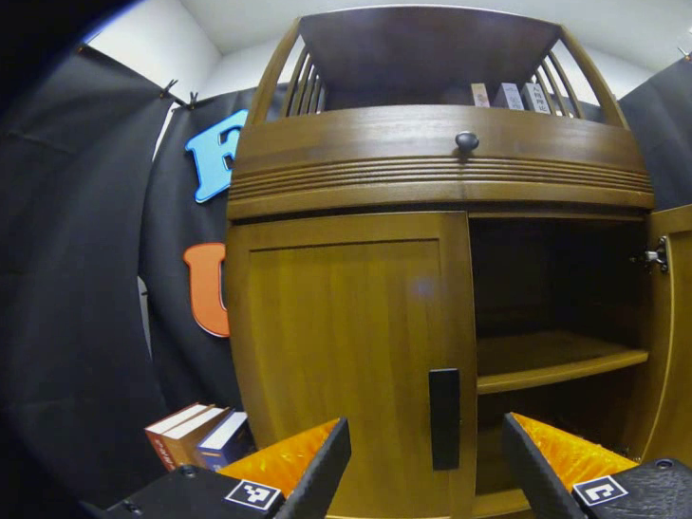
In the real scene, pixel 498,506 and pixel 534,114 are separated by 661 millimeters, point to point.
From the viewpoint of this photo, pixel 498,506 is 279 millimeters away.
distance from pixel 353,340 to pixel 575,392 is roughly 500 millimeters
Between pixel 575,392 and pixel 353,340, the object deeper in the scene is pixel 575,392.
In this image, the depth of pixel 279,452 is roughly 104 millimeters.
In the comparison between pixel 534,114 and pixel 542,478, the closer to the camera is pixel 542,478.
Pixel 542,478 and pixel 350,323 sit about 250 millimeters from each other.
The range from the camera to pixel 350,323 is 304 millimeters.
